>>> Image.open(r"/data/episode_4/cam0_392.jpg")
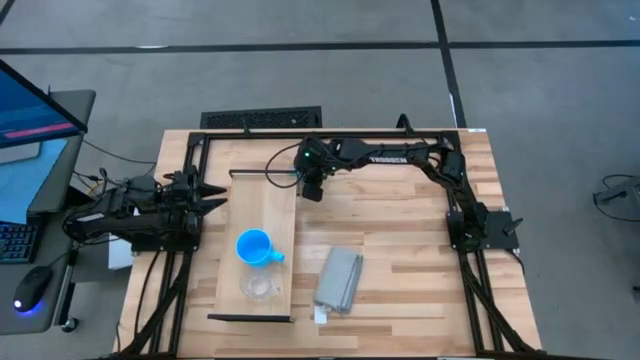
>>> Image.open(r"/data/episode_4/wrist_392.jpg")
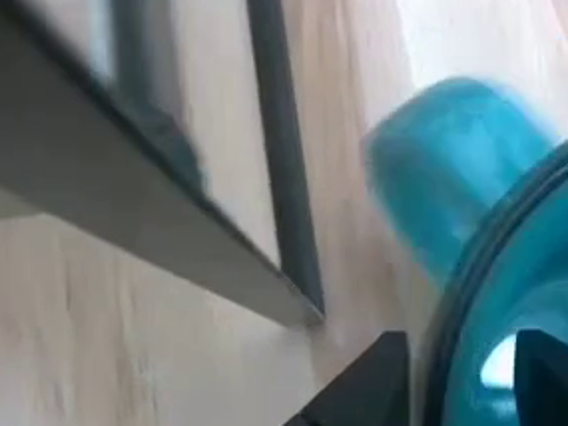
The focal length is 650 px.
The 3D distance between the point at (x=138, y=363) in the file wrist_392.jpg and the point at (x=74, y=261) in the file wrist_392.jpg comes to 3.5 cm.
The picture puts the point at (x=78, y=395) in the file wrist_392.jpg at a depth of 18.9 cm.
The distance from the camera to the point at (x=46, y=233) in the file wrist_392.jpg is 20.2 cm.
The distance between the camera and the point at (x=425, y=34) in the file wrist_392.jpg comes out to 20.4 cm.
